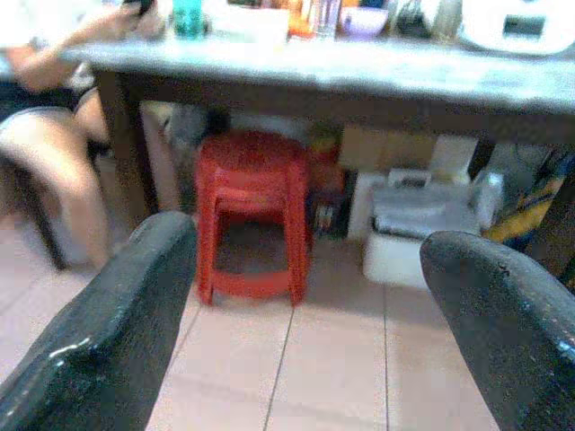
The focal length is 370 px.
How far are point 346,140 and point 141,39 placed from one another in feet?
2.110

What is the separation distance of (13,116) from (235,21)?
595 mm

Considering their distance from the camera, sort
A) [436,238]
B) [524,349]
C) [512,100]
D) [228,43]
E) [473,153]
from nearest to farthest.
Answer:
[524,349], [436,238], [512,100], [228,43], [473,153]

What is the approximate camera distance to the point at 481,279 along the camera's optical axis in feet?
0.258

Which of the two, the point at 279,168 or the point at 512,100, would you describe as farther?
the point at 279,168

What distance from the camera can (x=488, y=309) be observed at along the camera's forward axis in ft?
0.247

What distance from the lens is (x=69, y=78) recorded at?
847mm

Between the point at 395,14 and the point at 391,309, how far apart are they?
34.86 inches

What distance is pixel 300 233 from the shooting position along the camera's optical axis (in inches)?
37.51

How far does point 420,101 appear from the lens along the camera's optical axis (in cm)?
63.3

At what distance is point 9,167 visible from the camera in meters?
0.922

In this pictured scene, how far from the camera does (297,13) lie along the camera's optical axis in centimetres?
106.0

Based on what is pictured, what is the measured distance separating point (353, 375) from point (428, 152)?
71.6 cm

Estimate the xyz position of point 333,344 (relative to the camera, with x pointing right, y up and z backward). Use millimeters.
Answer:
(114, -351, -978)

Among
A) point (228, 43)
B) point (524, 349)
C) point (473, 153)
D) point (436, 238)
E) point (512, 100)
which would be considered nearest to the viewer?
point (524, 349)

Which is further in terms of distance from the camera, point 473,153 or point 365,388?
point 473,153

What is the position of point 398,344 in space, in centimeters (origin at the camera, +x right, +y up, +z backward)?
(29.1, -35.5, -98.8)

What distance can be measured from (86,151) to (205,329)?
0.562m

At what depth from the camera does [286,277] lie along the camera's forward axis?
1.004 metres

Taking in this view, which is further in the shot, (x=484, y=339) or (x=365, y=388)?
(x=365, y=388)

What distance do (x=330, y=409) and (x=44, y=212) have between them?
0.927 m

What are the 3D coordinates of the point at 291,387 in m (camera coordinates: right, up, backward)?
(0.000, -0.423, -0.882)

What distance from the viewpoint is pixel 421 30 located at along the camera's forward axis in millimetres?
1057
